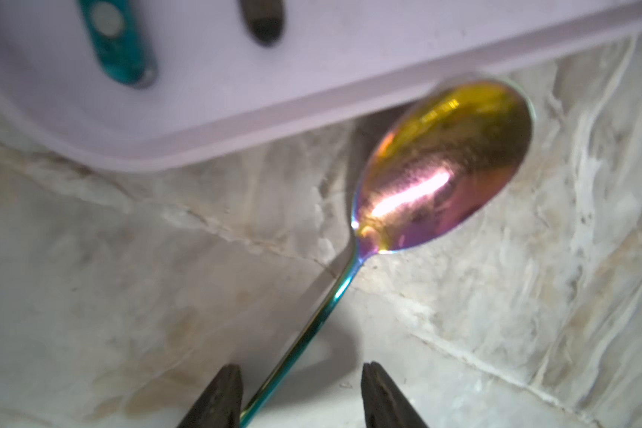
the spoon located at (446, 158) forward separation from the gripper tips along the tool axis (meters) ... 0.008
Image-frame vertical shift to point the fingers at the spoon located at (446, 158) ... up
the spoon located at (446, 158) left-right offset relative to the gripper (meters) ... 0.039 right
